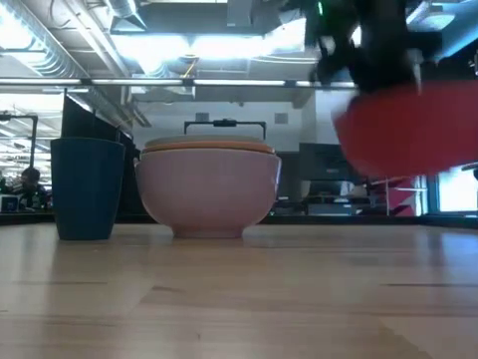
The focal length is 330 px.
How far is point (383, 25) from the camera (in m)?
0.409
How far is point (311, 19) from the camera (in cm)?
43.9
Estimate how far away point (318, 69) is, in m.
0.440
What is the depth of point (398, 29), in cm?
33.5
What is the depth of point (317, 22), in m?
0.439
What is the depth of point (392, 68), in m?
0.378
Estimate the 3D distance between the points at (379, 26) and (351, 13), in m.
0.041
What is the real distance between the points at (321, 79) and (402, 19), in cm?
11.9
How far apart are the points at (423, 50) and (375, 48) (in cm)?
6.0
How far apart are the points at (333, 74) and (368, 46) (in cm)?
5.2
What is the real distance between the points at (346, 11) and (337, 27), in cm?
2.1
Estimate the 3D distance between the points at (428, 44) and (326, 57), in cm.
11.3
